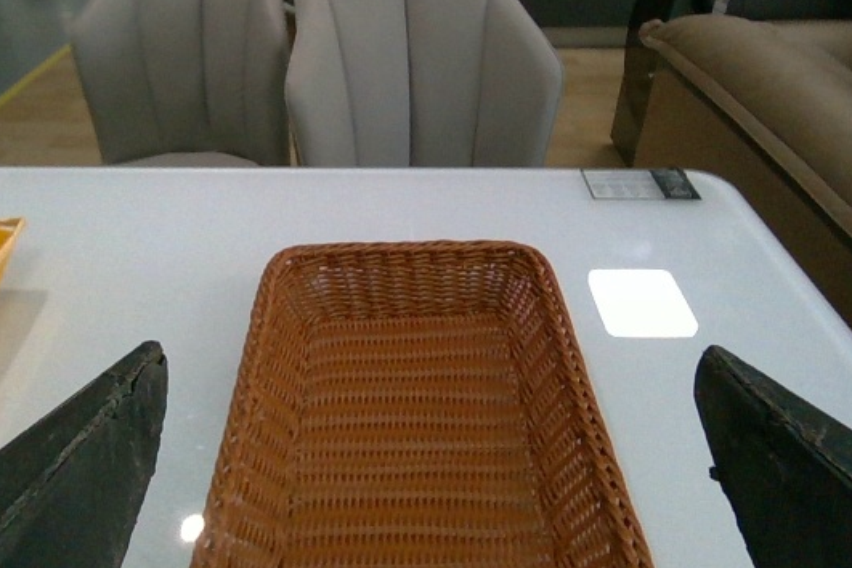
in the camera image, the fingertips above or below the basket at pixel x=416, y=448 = above
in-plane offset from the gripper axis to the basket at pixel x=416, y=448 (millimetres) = right: 19; down: 305
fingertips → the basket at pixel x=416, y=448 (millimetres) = 389
